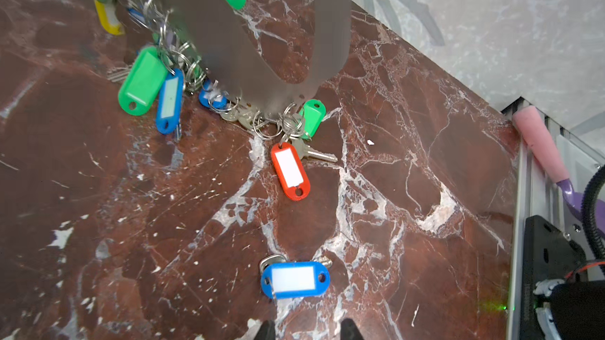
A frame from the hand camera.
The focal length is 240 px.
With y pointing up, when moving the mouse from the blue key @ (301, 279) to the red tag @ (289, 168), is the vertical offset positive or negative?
Positive
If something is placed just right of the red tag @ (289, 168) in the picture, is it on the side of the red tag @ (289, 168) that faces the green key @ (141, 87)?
No
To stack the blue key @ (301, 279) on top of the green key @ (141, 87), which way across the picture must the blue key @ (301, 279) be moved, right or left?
Left
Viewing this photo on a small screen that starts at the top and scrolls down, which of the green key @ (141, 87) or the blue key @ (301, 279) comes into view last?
The blue key
